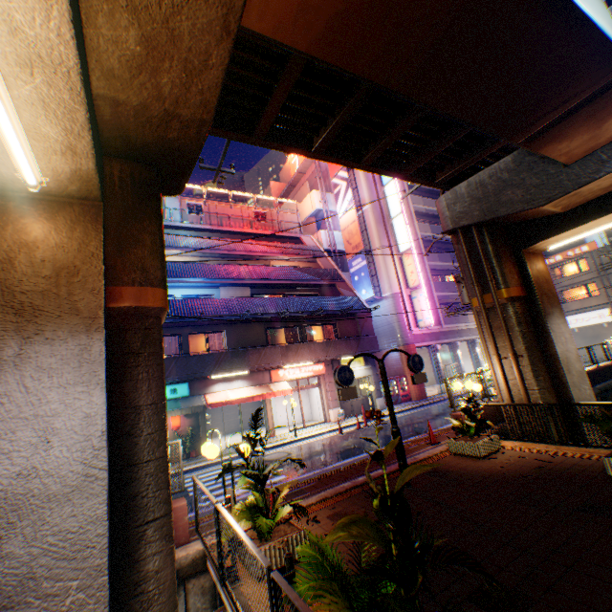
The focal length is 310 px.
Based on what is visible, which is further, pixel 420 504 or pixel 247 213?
pixel 247 213

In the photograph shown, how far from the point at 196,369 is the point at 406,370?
1692 cm

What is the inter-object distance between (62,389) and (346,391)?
565cm

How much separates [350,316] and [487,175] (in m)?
14.9

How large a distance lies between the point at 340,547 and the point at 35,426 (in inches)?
204

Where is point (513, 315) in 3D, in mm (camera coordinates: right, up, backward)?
(7158, -313, -10531)

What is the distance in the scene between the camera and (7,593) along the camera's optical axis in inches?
129

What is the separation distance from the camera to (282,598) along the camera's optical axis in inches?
116

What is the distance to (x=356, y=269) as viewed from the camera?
29125 mm

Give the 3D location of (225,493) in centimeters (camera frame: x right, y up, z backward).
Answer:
(-170, -395, -644)

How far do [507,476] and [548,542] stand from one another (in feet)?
9.25

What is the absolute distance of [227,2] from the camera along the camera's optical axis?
309 cm

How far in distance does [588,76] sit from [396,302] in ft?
69.8

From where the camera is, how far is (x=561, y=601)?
12.0ft

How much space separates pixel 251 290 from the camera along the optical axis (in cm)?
2275

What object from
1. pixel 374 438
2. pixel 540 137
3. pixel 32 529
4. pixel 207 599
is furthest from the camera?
pixel 374 438

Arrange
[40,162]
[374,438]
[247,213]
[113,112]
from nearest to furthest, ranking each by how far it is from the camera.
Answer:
[40,162] < [113,112] < [374,438] < [247,213]

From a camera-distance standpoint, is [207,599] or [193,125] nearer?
[193,125]

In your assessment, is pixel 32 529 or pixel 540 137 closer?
pixel 32 529

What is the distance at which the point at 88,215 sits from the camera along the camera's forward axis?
466 cm

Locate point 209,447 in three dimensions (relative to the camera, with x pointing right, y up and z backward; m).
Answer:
(-1.98, -2.90, -6.29)

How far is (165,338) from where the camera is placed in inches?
703

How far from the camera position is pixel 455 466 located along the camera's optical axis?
27.9 ft
